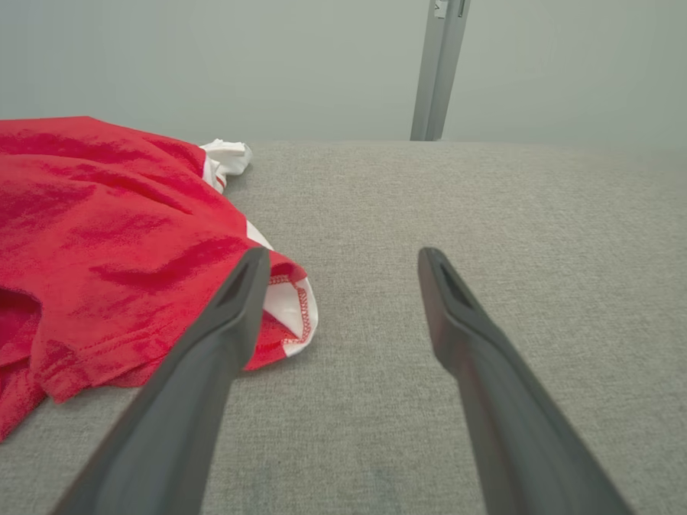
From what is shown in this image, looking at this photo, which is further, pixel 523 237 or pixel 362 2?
pixel 362 2

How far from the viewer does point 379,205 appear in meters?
0.30

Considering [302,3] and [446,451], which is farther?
[302,3]

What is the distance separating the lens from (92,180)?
0.687 ft

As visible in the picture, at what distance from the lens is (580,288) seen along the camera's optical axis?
0.24m

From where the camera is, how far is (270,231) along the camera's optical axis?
272 millimetres

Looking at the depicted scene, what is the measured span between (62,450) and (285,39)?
2.109 ft

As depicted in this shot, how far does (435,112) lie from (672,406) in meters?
0.64

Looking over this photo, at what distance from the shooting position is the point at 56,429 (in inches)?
6.50

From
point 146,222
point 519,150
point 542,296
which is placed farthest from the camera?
point 519,150

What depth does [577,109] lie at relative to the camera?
0.73 m

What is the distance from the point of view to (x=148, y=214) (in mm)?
200

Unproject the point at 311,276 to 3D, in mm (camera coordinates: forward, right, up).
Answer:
(239, -20, -12)

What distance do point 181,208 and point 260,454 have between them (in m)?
0.14

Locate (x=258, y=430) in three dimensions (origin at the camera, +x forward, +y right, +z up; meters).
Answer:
(0.171, -0.038, -0.078)

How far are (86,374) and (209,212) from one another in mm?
113

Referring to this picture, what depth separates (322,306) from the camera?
0.22 metres
